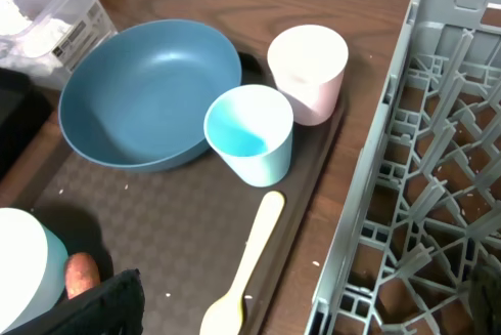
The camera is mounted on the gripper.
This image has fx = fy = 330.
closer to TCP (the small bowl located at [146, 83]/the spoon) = The spoon
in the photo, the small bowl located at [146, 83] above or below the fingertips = Above
